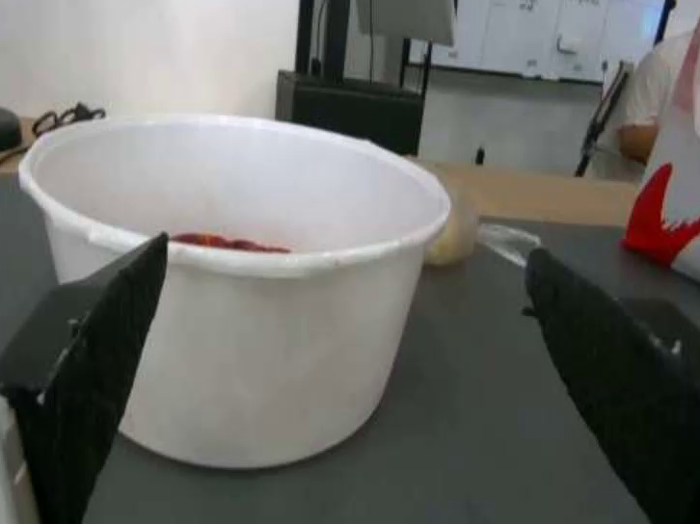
Quick one: the point at (x=424, y=38) nearer the lens than the point at (x=299, y=95)? Answer yes or no. -> no
Quick one: the point at (x=425, y=63) nearer the lens than the point at (x=560, y=89)? Answer yes or no. -> yes
Quick one: the point at (x=579, y=5) nearer the lens than the point at (x=326, y=353)? Answer yes or no. -> no
What's the camera depth reading for the point at (x=527, y=21)? Use a full sentence. -> The distance between the lens and the point at (x=527, y=21) is 2.89 meters.
What distance is there between the point at (x=527, y=21) and the point at (x=579, y=5)? Use a full sentence. -> The vector from the point at (x=527, y=21) to the point at (x=579, y=5) has a length of 0.33 meters.
Could you work out the distance between the point at (x=299, y=95) and the point at (x=560, y=89)? Use a full sentence. -> The Euclidean distance from the point at (x=299, y=95) to the point at (x=560, y=89) measures 3.08 meters.
Not the pixel distance, the real one: how far is the point at (x=425, y=63) from the point at (x=326, y=353)? Use a full sentence. -> Between the point at (x=425, y=63) and the point at (x=326, y=353), the distance is 2.05 meters.
